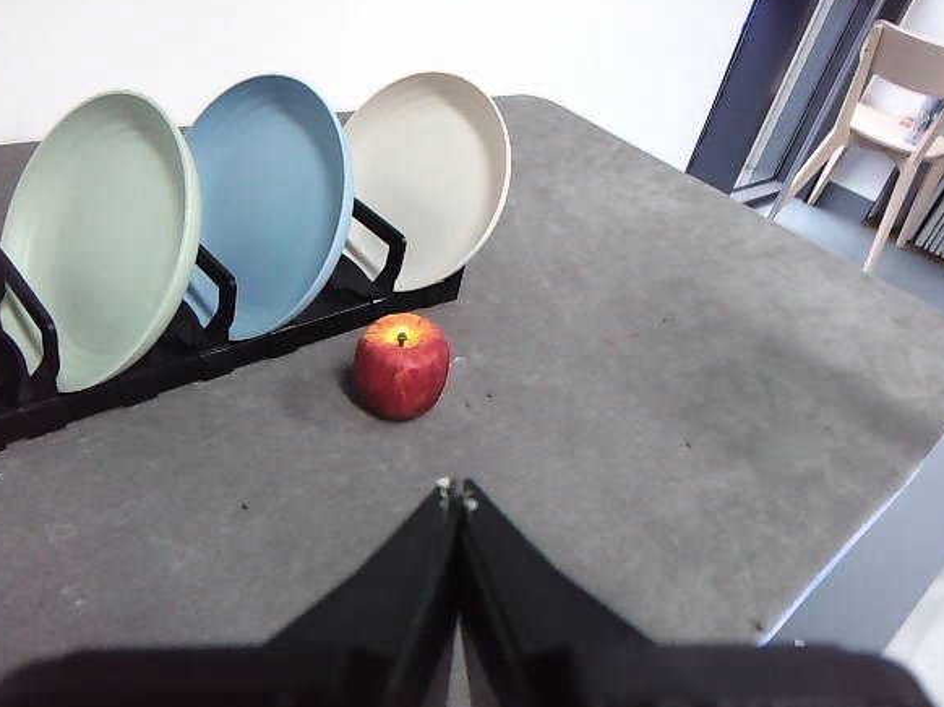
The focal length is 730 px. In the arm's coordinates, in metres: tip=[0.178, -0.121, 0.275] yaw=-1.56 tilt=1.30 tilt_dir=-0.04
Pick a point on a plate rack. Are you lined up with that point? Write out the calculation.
Plate rack: pixel (7, 402)
Spot straight below the gripper: below the image
Gap right in the image: about -0.238 m
Gap up in the image: about 0.261 m
Image right, in the arm's axes = (cos(yaw), sin(yaw)) = (cos(-1.56), sin(-1.56)) = (0.011, -1.000)
Image up, in the arm's axes = (-sin(yaw), cos(yaw)) = (1.000, 0.011)
Move = gap right * image right + gap up * image up = -0.238 * (0.011, -1.000) + 0.261 * (1.000, 0.011) = (0.258, 0.241) m
New position = tip + move = (0.178, -0.121) + (0.258, 0.241) = (0.436, 0.120) m
Length of the move = sqrt(0.258^2 + 0.241^2) = 0.353 m
Lined up (within 0.02 m)? 0.353 >= 0.02, so no
